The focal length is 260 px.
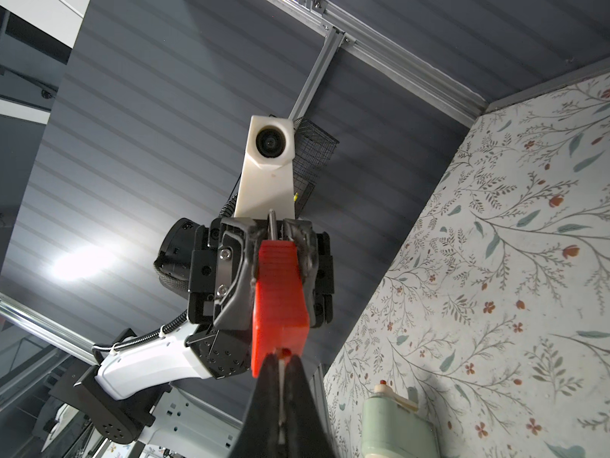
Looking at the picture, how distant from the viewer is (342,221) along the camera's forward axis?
689mm

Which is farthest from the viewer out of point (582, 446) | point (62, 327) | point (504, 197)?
point (62, 327)

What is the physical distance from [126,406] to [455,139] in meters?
0.84

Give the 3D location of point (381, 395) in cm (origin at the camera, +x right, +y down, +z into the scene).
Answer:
(10.0, 20.8, 35.9)

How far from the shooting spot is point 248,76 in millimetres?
614

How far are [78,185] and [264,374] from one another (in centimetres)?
81.3

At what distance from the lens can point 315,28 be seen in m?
0.61

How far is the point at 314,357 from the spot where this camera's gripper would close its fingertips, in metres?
0.72

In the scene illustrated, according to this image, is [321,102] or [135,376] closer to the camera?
[135,376]

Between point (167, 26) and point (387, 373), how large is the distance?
857mm

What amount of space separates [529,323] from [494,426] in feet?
0.37

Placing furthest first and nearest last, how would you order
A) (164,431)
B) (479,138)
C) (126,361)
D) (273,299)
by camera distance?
(479,138), (164,431), (126,361), (273,299)

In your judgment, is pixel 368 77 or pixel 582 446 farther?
pixel 368 77

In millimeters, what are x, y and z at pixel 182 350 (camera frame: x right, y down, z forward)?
(-139, 127, 280)

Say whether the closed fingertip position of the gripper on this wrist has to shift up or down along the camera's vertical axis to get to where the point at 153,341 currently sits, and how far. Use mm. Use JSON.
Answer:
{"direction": "down", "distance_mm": 86}

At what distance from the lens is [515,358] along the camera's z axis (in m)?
0.31

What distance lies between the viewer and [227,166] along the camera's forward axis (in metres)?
0.65

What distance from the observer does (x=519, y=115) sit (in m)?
0.49

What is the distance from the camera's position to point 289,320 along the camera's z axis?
0.315 feet

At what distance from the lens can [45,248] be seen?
25.41 inches

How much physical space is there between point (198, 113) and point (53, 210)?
464mm

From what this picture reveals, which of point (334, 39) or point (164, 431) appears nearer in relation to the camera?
point (164, 431)

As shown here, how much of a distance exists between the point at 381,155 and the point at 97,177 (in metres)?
0.74

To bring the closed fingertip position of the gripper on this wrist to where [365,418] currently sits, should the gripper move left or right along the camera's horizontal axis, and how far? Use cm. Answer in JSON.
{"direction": "right", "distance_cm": 8.6}

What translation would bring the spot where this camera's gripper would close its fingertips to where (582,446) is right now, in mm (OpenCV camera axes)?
(237, 119, 142)

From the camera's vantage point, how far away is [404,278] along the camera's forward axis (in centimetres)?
57.4

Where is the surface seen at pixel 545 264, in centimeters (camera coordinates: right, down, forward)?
(28.2, 3.8, 32.9)
